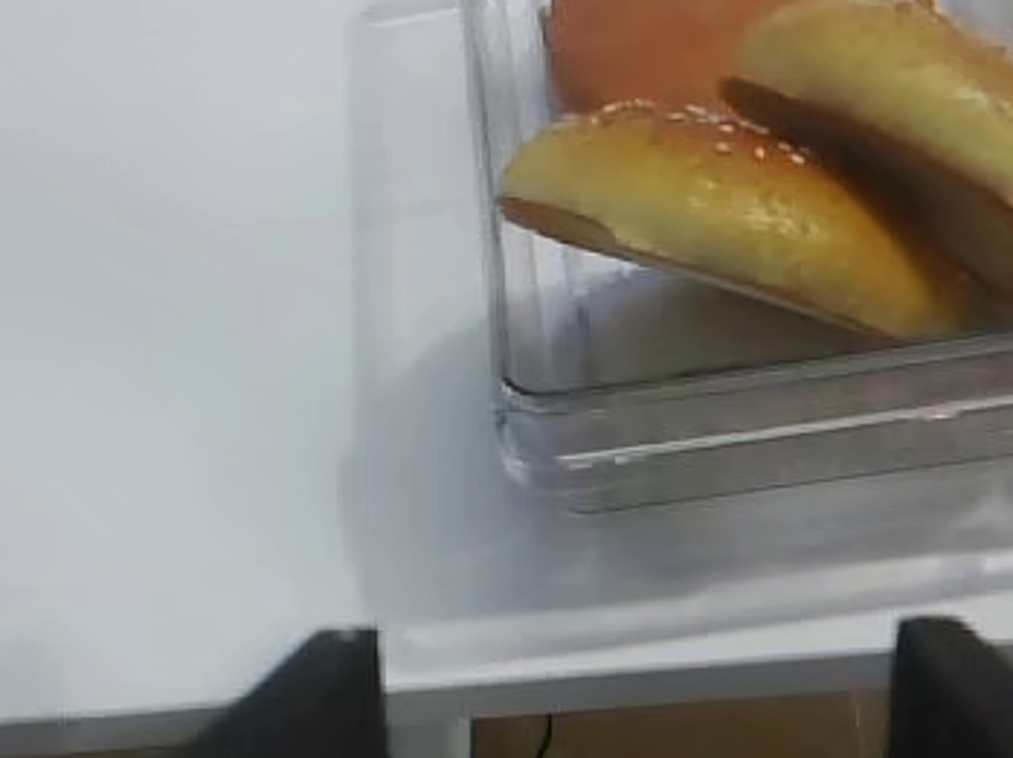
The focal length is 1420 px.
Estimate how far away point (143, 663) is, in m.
0.29
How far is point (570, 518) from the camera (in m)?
0.30
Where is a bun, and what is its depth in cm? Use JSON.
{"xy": [703, 196], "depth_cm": 23.9}
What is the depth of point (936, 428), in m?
0.26
